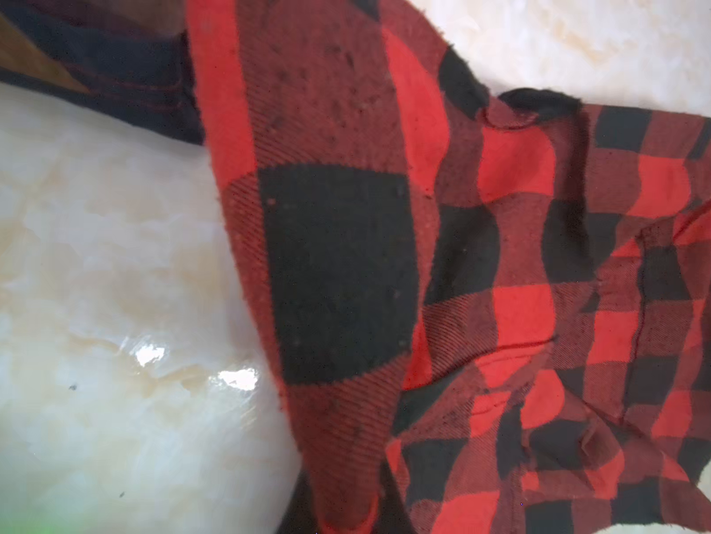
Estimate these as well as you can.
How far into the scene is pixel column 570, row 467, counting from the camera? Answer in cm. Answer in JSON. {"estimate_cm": 19.7}
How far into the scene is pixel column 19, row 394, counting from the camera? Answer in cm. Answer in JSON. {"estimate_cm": 12.9}
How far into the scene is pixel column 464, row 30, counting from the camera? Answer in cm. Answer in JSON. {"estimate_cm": 18.2}
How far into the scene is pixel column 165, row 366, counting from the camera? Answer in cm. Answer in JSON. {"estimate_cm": 14.6}
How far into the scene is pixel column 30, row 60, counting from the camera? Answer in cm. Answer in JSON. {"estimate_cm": 9.8}
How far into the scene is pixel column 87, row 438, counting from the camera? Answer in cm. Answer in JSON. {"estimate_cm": 13.8}
